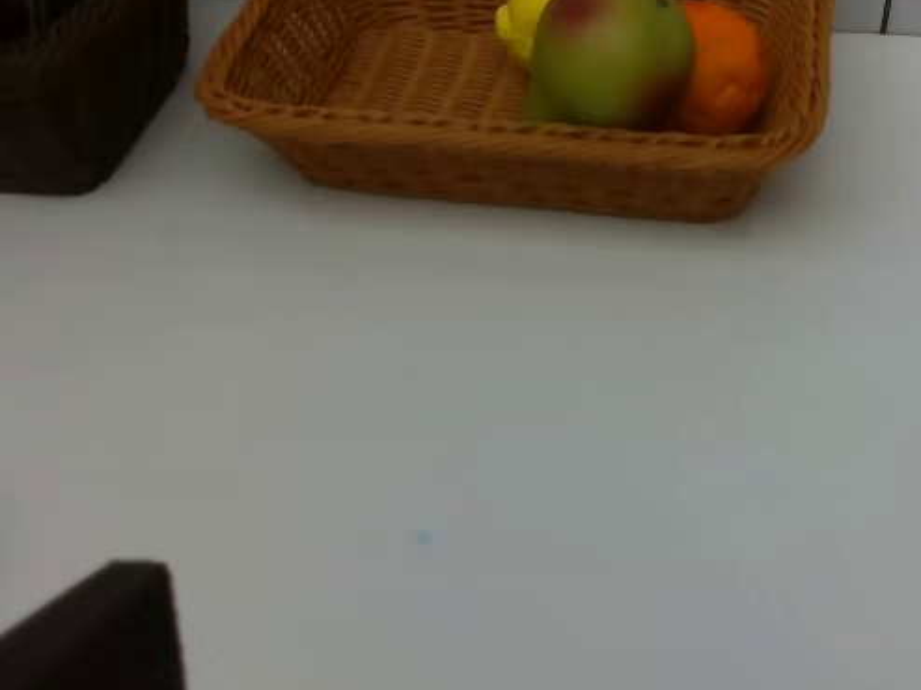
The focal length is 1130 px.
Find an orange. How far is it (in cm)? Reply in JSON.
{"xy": [731, 69], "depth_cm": 56.4}
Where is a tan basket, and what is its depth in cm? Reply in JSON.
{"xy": [362, 60], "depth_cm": 66.3}
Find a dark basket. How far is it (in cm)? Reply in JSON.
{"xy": [84, 82], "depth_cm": 56.0}
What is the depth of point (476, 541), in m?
0.45
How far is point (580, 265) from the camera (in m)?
0.55
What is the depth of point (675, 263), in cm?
55.4
